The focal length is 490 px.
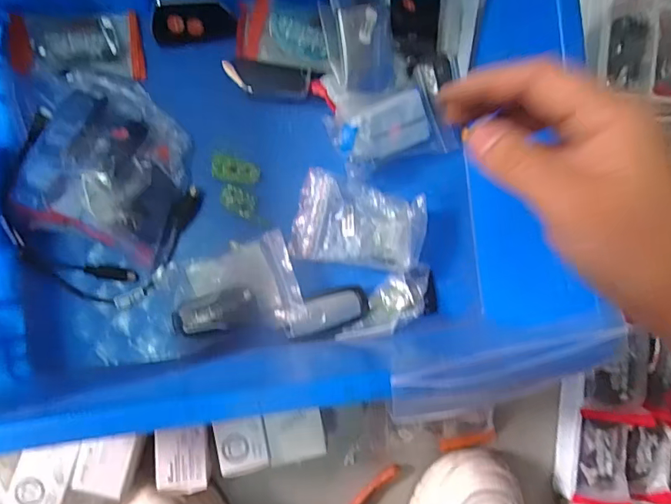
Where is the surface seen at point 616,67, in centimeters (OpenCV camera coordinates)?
(24.6, -16.1, 43.4)

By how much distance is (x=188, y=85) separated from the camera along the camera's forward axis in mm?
416

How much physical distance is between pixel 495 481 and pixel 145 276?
327mm

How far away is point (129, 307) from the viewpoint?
39.9cm

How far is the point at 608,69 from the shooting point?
0.432 metres

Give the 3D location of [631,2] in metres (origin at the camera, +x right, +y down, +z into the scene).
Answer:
(0.261, -0.220, 0.438)

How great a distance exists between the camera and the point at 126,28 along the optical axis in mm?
402

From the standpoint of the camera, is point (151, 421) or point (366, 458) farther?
point (366, 458)

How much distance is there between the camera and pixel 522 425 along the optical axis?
474 millimetres

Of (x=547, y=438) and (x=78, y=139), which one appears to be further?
(x=547, y=438)

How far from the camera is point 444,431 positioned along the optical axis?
1.432ft

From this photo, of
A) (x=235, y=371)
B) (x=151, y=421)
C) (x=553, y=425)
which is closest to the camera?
(x=151, y=421)

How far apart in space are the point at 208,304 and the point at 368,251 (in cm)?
14.2

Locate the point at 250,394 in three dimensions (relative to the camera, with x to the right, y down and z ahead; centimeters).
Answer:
(-6.8, 11.4, 38.8)

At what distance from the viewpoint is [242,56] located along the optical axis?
410mm

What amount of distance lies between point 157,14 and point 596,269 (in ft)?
1.234

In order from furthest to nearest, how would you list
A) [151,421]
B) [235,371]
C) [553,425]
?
1. [553,425]
2. [235,371]
3. [151,421]

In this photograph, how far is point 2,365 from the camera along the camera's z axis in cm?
35.3

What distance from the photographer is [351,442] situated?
1.412 ft

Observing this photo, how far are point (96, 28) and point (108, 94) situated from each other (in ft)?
0.176

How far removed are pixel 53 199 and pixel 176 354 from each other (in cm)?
15.3

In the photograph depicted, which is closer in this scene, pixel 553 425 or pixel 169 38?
pixel 169 38

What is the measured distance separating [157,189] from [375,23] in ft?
0.717
